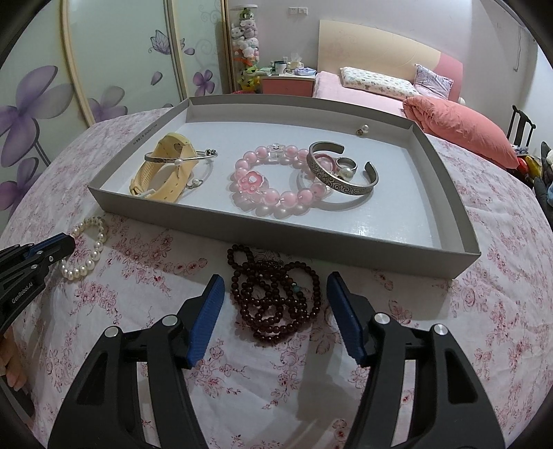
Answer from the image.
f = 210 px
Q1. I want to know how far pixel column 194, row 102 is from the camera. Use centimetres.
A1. 26.8 cm

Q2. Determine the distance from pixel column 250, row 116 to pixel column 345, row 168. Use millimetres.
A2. 159 mm

